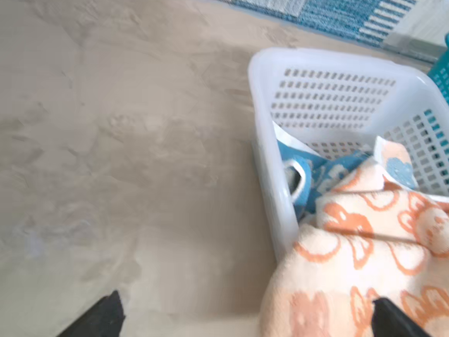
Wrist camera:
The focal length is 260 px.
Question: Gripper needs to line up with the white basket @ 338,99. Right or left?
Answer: Right

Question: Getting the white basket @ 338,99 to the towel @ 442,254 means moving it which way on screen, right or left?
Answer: Right

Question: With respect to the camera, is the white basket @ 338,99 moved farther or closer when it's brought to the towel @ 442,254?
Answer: Closer

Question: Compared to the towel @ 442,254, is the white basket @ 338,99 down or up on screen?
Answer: Up

